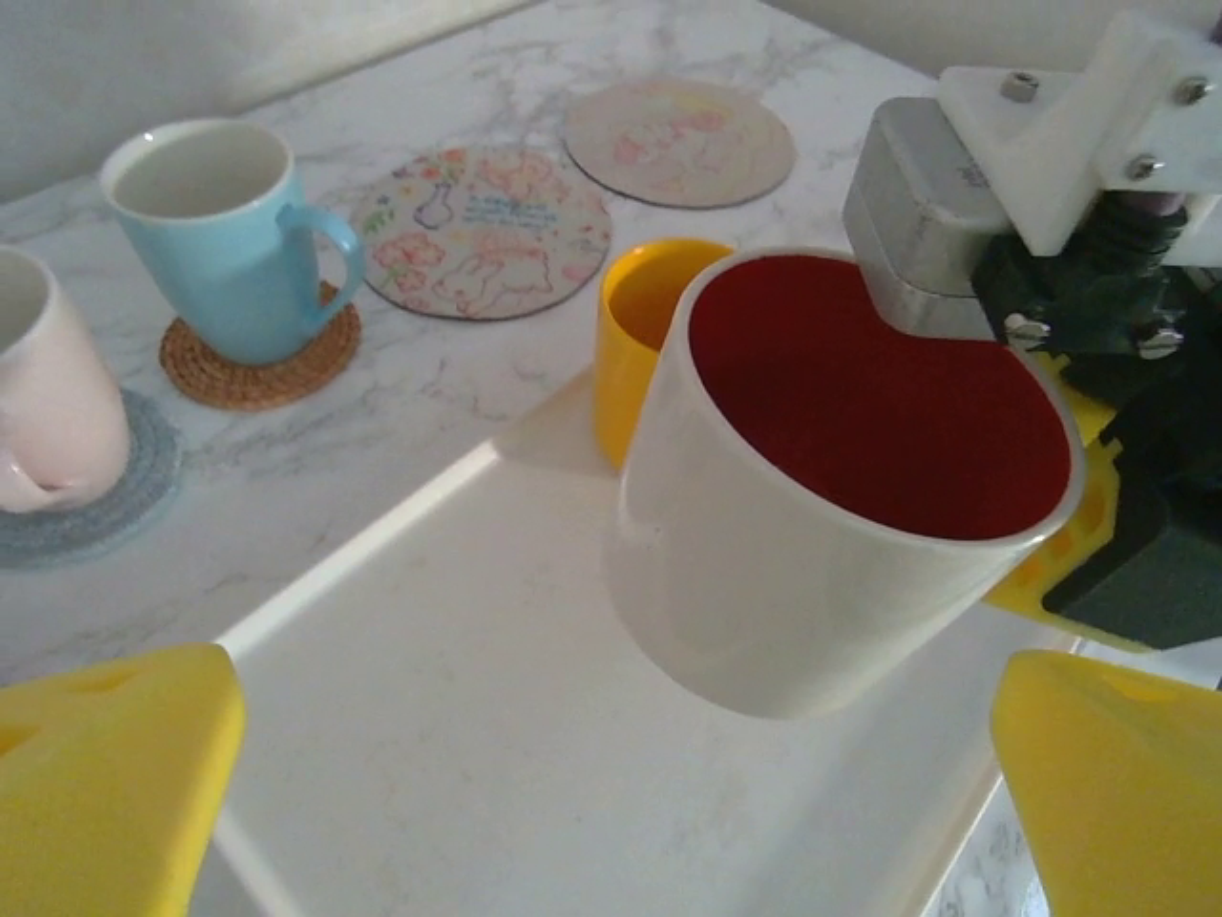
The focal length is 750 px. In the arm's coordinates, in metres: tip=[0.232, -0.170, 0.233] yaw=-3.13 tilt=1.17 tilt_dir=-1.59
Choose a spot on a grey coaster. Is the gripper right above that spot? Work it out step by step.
Grey coaster: pixel (35, 539)
Where the gripper would land: (574, 906)
Error right in the picture ≈ -0.253 m
Error up in the picture ≈ 0.139 m
Picture right, in the arm's axes = (cos(yaw), sin(yaw)) = (cos(-3.13), sin(-3.13)) = (-1.000, -0.012)
Picture up, in the arm's axes = (-sin(yaw), cos(yaw)) = (0.012, -1.000)
Move = error right × picture right + error up × picture up = -0.253 × (-1.000, -0.012) + 0.139 × (0.012, -1.000) = (0.255, -0.136) m
Target = tip + move = (0.232, -0.170) + (0.255, -0.136) = (0.487, -0.306) m
Length of the move = √(0.255² + (-0.136)²) = 0.289 m
Lined up (within 0.02 m)? 0.289 ≥ 0.02, so no
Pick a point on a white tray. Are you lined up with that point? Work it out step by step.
White tray: pixel (468, 746)
Where the gripper would land: (574, 906)
Error right in the picture ≈ -0.045 m
Error up in the picture ≈ 0.056 m
Picture right, in the arm's axes = (cos(yaw), sin(yaw)) = (cos(-3.13), sin(-3.13)) = (-1.000, -0.012)
Picture up, in the arm's axes = (-sin(yaw), cos(yaw)) = (0.012, -1.000)
Move = error right × picture right + error up × picture up = -0.045 × (-1.000, -0.012) + 0.056 × (0.012, -1.000) = (0.046, -0.055) m
Target = tip + move = (0.232, -0.170) + (0.046, -0.055) = (0.278, -0.225) m
Length of the move = √(0.046² + (-0.055)²) = 0.072 m
Lined up (within 0.02 m)? 0.072 ≥ 0.02, so no
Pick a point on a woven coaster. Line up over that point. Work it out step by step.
Woven coaster: pixel (201, 373)
Where the gripper would land: (574, 906)
Error right in the picture ≈ -0.214 m
Error up in the picture ≈ 0.245 m
Picture right, in the arm's axes = (cos(yaw), sin(yaw)) = (cos(-3.13), sin(-3.13)) = (-1.000, -0.012)
Picture up, in the arm's axes = (-sin(yaw), cos(yaw)) = (0.012, -1.000)
Move = error right × picture right + error up × picture up = -0.214 × (-1.000, -0.012) + 0.245 × (0.012, -1.000) = (0.217, -0.242) m
Target = tip + move = (0.232, -0.170) + (0.217, -0.242) = (0.449, -0.412) m
Length of the move = √(0.217² + (-0.242)²) = 0.325 m
Lined up to begin with (within 0.02 m)? 0.325 ≥ 0.02, so no
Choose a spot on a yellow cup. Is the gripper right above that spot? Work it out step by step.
Yellow cup: pixel (642, 285)
Where the gripper would land: (574, 906)
Error right in the picture ≈ 0.020 m
Error up in the picture ≈ 0.245 m
Picture right, in the arm's axes = (cos(yaw), sin(yaw)) = (cos(-3.13), sin(-3.13)) = (-1.000, -0.012)
Picture up, in the arm's axes = (-sin(yaw), cos(yaw)) = (0.012, -1.000)
Move = error right × picture right + error up × picture up = 0.020 × (-1.000, -0.012) + 0.245 × (0.012, -1.000) = (-0.017, -0.245) m
Target = tip + move = (0.232, -0.170) + (-0.017, -0.245) = (0.215, -0.415) m
Length of the move = √((-0.017)² + (-0.245)²) = 0.246 m
Lined up (within 0.02 m)? 0.246 ≥ 0.02, so no
